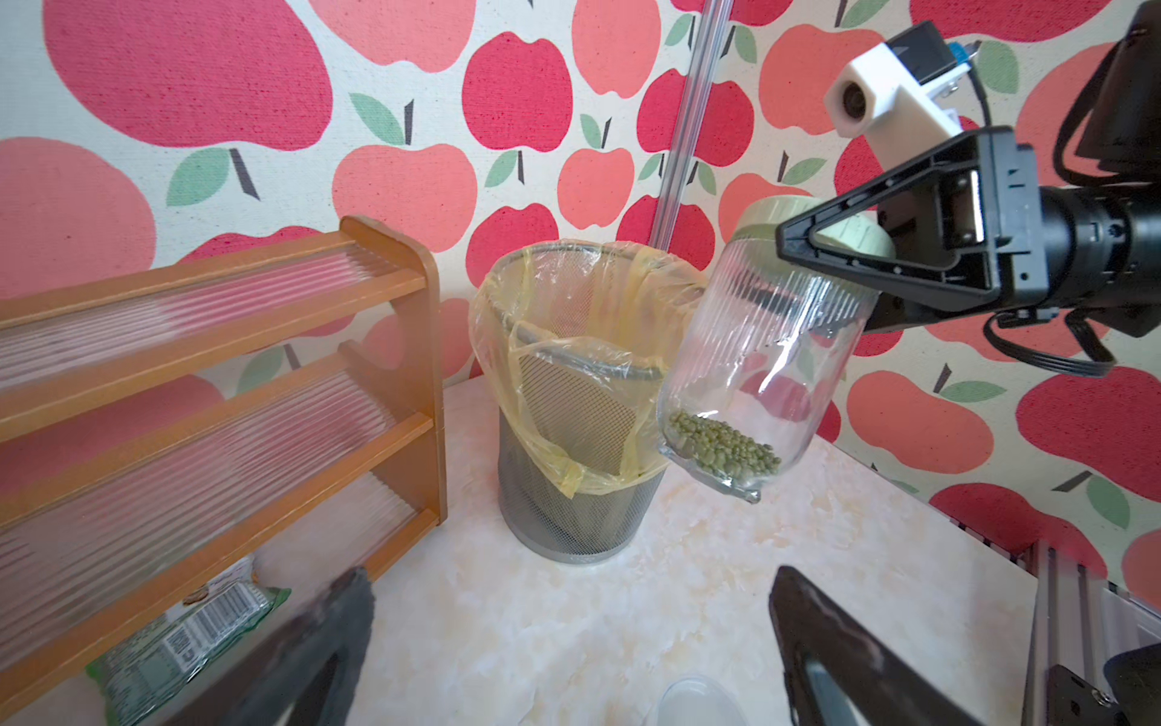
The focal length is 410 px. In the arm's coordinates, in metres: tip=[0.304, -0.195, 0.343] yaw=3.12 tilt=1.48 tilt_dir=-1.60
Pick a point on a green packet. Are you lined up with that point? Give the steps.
Green packet: at (189, 637)
Spot straight below the gripper: below the picture
Gap right in the picture ~ -0.263 m
Gap up in the picture ~ 0.105 m
Picture right, in the arm's axes = (cos(yaw), sin(yaw)) = (cos(3.12), sin(3.12)) = (-1.000, 0.022)
Picture up, in the arm's axes = (-sin(yaw), cos(yaw)) = (-0.022, -1.000)
Move = gap right * picture right + gap up * picture up = -0.263 * (-1.000, 0.022) + 0.105 * (-0.022, -1.000) = (0.261, -0.111) m
Target = tip + move = (0.304, -0.195) + (0.261, -0.111) = (0.565, -0.306) m
Length of the move = sqrt(0.261**2 + (-0.111)**2) = 0.284 m
Lined up (within 0.02 m)? 0.284 >= 0.02, so no
